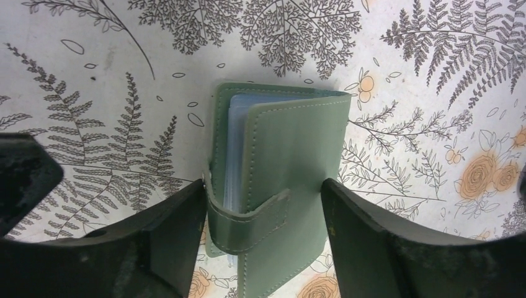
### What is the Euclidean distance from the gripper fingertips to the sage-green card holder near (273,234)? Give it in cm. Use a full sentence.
Distance from the claw tips to the sage-green card holder is estimated at 3.1cm.

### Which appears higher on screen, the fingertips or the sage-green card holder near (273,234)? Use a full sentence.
In the camera image, the fingertips appear higher than the sage-green card holder near (273,234).

